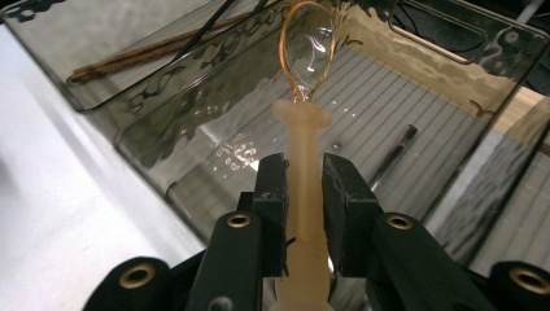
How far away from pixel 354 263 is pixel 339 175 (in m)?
0.03

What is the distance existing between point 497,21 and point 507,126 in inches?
3.51

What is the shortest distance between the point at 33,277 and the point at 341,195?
233 mm

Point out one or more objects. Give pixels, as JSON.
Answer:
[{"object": "spoon", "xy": [306, 78]}]

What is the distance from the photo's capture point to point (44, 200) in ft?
0.74

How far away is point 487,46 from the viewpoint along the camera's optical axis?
22.7 centimetres

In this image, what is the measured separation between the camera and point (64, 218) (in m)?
0.22

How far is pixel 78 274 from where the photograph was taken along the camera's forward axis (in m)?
0.20

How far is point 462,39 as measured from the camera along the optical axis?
0.24 m

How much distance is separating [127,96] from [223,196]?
3.82 inches

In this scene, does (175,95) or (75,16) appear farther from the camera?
(75,16)

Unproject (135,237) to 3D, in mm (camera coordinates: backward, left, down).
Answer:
(-206, 102, 61)

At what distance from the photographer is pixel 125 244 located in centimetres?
20.4

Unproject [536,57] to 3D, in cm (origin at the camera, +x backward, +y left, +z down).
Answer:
(-20.5, -19.1, -7.1)

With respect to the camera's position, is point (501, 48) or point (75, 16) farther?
point (75, 16)

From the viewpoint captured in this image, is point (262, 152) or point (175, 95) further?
point (262, 152)

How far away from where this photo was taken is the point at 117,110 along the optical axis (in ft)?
0.59

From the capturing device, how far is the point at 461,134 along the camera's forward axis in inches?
9.52
